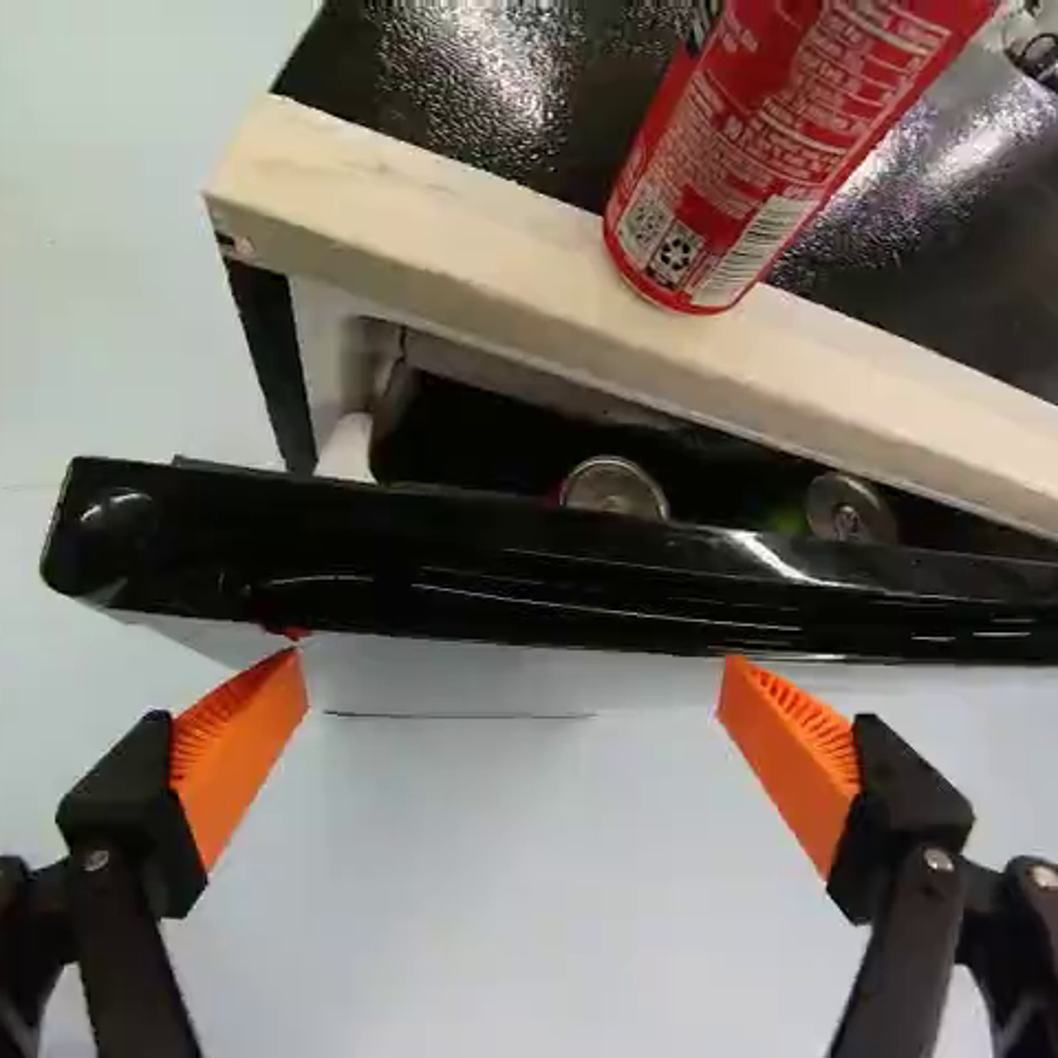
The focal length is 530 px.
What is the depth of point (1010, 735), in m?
1.212
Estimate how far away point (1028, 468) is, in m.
0.209
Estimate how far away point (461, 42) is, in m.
0.225
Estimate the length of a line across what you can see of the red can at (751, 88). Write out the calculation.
Real span ~ 5.2 cm
Opposite edges: (694, 38), (848, 174)
Apparent span = sqrt((848 - 694)**2 + (174 - 38)**2) = 205 px
